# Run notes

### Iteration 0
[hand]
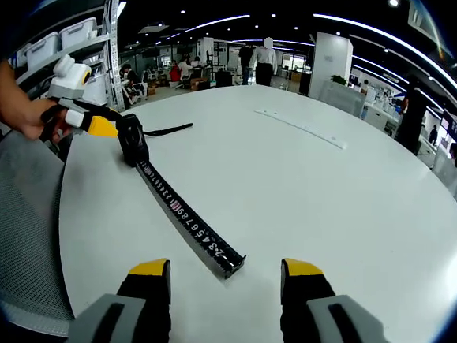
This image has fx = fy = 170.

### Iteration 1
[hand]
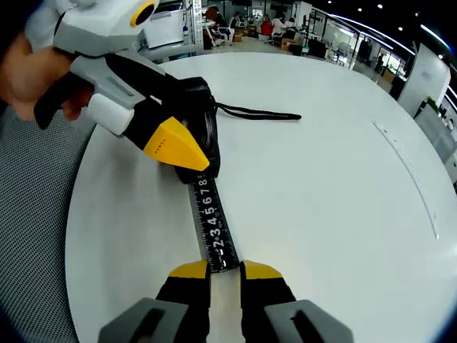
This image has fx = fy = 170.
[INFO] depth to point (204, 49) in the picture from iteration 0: 472.4 cm
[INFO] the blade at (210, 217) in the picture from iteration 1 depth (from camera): 13.2 cm

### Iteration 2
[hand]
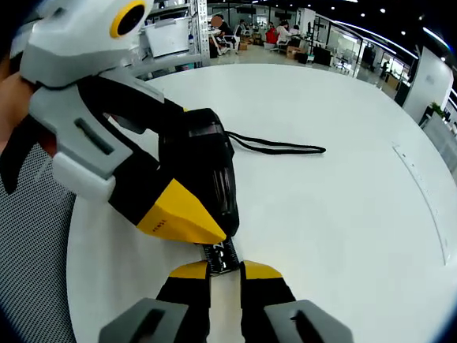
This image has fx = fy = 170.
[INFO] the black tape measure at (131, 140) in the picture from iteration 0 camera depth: 24.2 cm
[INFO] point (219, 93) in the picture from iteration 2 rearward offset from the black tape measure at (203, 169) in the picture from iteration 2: 21.2 cm
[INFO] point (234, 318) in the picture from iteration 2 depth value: 8.8 cm
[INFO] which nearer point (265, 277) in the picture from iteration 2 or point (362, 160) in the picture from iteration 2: point (265, 277) in the picture from iteration 2
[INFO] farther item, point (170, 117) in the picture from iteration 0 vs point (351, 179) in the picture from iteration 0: point (170, 117) in the picture from iteration 0
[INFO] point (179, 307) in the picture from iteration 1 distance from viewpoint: 5.0 cm
